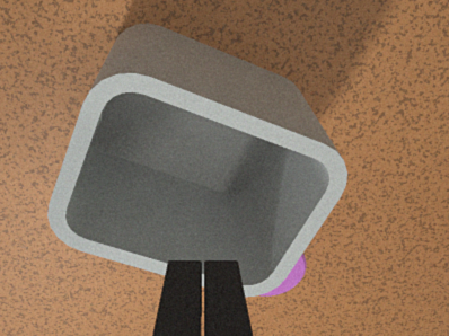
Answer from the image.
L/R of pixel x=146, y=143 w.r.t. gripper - left
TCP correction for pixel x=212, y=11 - right: 0.004 metres / up: 0.045 metres
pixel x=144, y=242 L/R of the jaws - left
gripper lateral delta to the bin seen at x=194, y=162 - left: 0.005 metres
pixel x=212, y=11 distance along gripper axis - 0.131 metres
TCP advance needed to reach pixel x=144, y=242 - 0.066 metres
